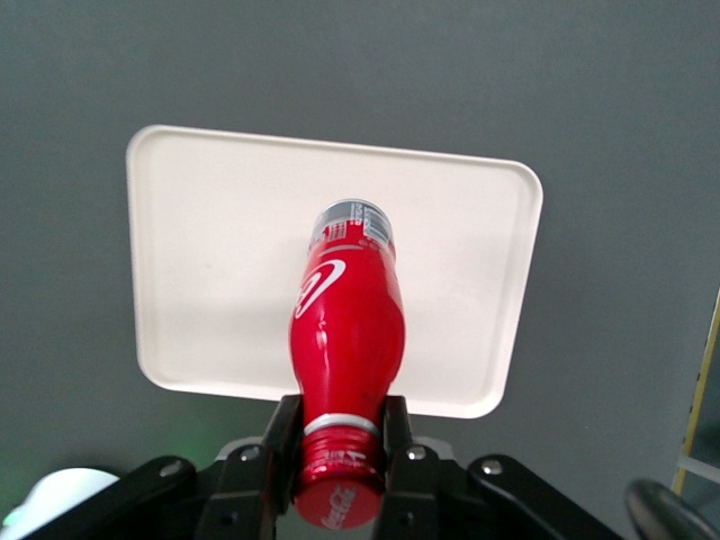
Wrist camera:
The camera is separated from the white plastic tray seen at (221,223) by 42.3 cm.
